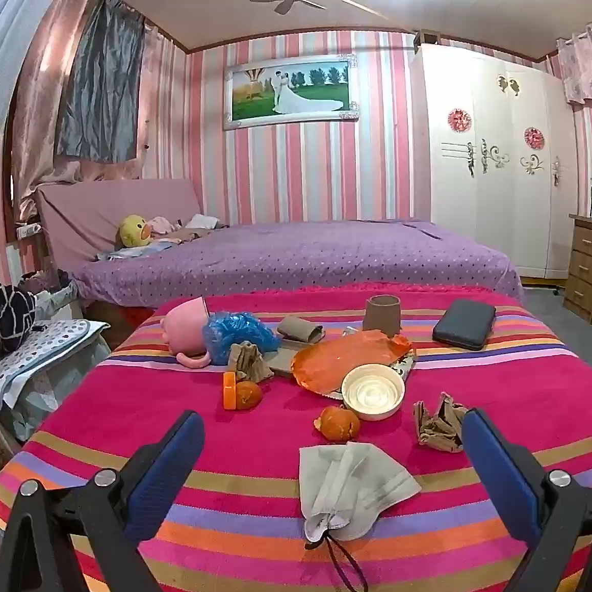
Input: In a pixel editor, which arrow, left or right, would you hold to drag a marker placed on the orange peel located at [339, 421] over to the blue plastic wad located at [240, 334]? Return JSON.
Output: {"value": "left"}
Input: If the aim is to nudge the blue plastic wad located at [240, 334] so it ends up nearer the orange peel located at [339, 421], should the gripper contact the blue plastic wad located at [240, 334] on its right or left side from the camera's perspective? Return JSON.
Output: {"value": "left"}
